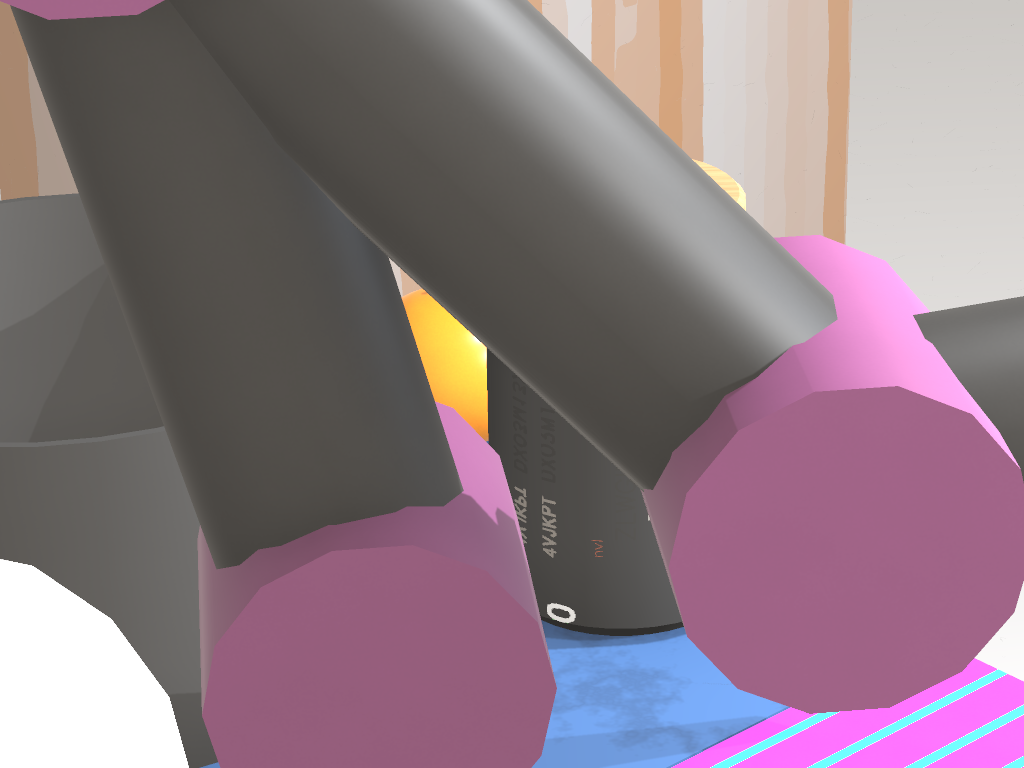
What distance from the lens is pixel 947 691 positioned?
977 millimetres

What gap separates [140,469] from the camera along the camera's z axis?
892 millimetres

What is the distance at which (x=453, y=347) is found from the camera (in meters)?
1.11

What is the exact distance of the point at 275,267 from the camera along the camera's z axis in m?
0.70

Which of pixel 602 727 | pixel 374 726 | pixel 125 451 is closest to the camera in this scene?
pixel 374 726

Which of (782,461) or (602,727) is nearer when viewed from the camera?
(782,461)

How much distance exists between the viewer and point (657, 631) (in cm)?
101.1

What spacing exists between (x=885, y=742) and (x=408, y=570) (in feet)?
0.90

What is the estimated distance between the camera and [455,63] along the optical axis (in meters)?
0.68

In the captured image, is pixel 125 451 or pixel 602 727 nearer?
pixel 125 451

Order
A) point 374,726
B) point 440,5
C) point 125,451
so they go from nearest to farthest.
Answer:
point 440,5
point 374,726
point 125,451

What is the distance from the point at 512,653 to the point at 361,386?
7.3cm

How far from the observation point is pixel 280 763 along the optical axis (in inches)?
29.18

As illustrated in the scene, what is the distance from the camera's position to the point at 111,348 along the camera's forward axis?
108.2 centimetres

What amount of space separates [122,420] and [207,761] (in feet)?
0.61

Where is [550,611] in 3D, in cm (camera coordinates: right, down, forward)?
(1.2, 7.4, 100.9)

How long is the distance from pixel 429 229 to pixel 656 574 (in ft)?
1.06

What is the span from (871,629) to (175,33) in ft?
0.68

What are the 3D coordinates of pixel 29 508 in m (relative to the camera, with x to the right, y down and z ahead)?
(-0.138, 0.036, 0.890)

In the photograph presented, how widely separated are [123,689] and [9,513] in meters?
0.34

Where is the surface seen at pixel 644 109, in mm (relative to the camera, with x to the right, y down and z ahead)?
(98, -203, 2302)

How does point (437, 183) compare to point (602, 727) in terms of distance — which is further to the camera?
point (602, 727)

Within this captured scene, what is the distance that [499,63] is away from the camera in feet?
2.25
